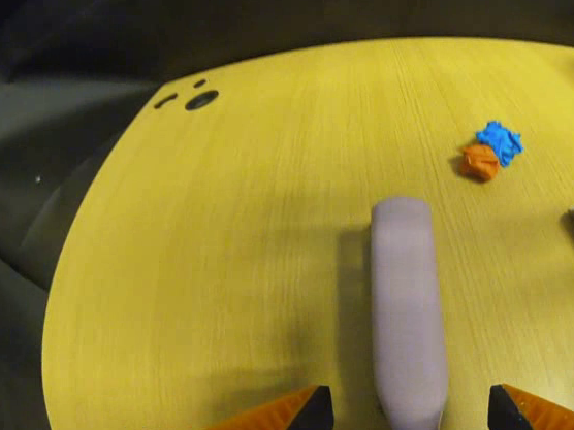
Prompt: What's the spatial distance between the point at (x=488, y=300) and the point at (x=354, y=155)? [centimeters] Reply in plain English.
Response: It's about 18.9 cm.

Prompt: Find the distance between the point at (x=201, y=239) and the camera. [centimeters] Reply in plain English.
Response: Its depth is about 28.9 cm.

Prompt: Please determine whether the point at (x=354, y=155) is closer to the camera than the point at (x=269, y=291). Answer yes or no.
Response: no

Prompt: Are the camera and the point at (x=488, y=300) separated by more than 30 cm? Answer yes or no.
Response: no

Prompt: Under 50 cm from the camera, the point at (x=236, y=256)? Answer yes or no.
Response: yes

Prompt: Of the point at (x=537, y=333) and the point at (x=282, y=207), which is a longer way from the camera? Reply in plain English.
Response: The point at (x=282, y=207) is deeper.

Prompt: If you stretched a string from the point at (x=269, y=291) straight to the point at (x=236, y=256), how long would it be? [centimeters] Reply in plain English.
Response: 4.7 cm

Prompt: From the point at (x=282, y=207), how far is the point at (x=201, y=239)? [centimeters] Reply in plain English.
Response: About 7.9 cm apart.

